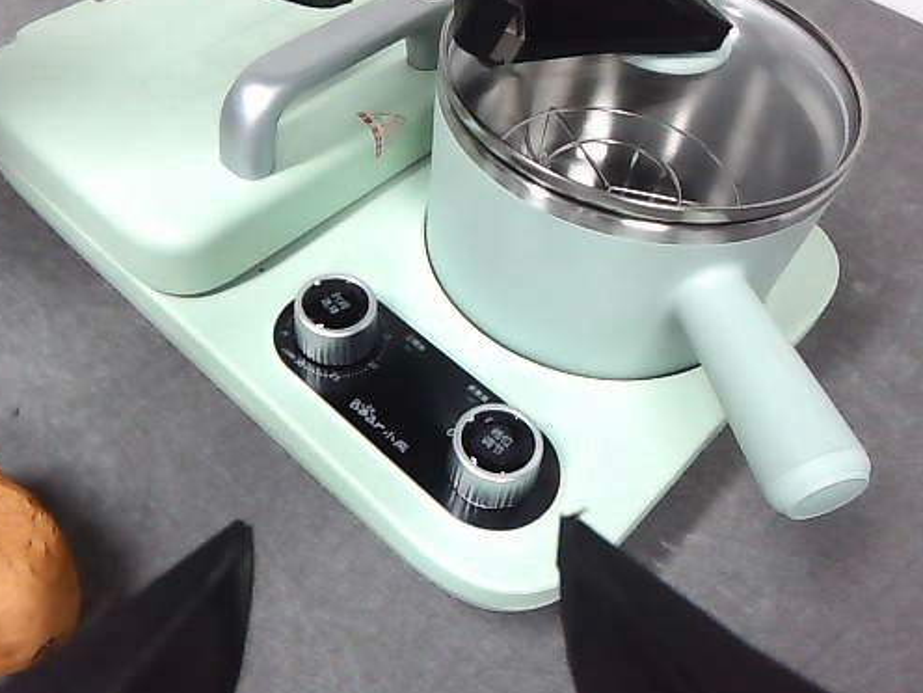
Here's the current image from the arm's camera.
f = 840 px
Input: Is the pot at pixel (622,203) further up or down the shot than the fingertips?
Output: up
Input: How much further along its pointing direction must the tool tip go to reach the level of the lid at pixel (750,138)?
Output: 0.250 meters
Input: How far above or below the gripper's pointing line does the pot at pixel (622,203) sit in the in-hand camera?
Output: 0.017 meters up
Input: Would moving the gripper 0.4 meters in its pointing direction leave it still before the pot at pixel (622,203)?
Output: no
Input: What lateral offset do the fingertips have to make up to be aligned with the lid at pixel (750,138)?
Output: 0.142 meters to the right
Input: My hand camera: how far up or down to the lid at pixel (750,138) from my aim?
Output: 0.026 meters up
